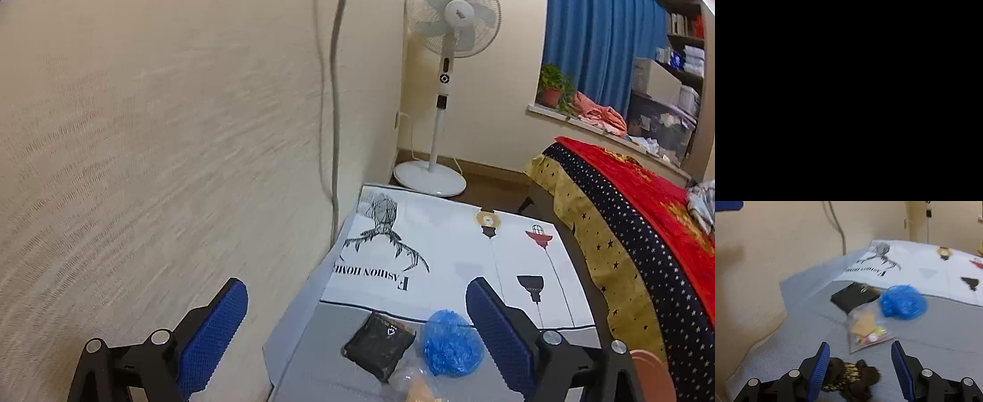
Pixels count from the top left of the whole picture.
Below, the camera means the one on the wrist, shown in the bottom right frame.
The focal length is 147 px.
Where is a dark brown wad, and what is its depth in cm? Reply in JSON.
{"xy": [852, 378], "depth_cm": 14.3}
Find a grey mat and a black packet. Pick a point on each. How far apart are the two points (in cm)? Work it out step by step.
Grey mat: pixel (944, 334), depth ~ 19.9 cm
Black packet: pixel (854, 296), depth ~ 29.1 cm
Difference across the image ~ 15.5 cm
Depth difference = 29.1 - 19.9 = 9.2 cm
Total distance = sqrt(difference across the image**2 + depth difference**2) = sqrt(15.5**2 + 9.2**2) = 18.0 cm
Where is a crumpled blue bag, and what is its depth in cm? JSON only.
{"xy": [904, 302], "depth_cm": 24.5}
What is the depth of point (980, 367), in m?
0.14
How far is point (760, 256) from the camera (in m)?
0.19
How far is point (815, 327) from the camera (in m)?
0.25
